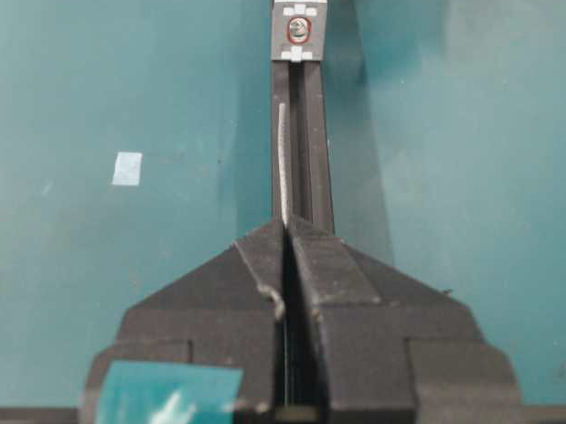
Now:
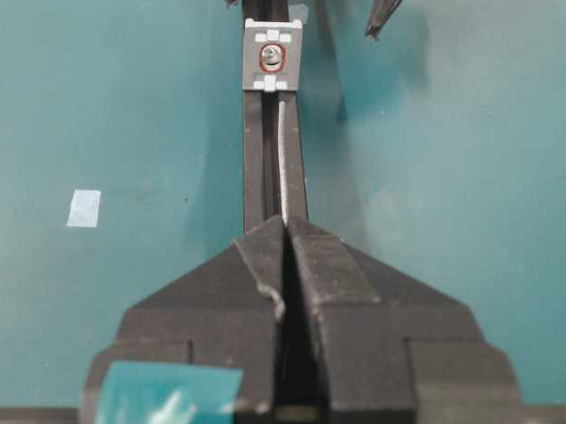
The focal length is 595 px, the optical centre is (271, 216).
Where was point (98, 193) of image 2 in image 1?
[139, 155]
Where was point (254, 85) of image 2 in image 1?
[282, 55]
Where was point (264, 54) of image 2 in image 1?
[291, 26]
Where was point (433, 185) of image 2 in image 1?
[448, 149]
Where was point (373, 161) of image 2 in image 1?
[392, 126]
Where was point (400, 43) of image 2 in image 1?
[421, 12]
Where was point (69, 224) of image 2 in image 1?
[113, 182]
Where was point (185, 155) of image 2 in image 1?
[217, 120]
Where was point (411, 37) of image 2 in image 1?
[430, 7]
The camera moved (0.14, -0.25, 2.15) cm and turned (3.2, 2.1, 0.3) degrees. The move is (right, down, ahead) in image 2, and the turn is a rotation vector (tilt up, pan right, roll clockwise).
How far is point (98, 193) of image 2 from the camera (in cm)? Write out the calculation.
In image 1: (139, 155)
Lens distortion: small
Corrected for the turn = (139, 155) rotated by (-3.2, -2.1, -0.3) degrees = (116, 189)
Parallax in x = 116 - 98 = 18 px
Pixels from centre = 116 - 271 = -155 px
Depth = (focal length * move right - pixels from centre * move ahead) / parallax = (595 * 0.14 - (-155) * 2.15) / 18 = (83.3 - (-333.25)) / 18 = 416.55 / 18 = 23.1 cm
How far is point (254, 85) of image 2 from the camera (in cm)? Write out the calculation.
In image 1: (282, 55)
Lens distortion: small
Corrected for the turn = (282, 55) rotated by (-3.2, -2.1, -0.3) degrees = (259, 90)
Parallax in x = 259 - 254 = 5 px, too small to triangulate
Depth ~ 21.1 cm
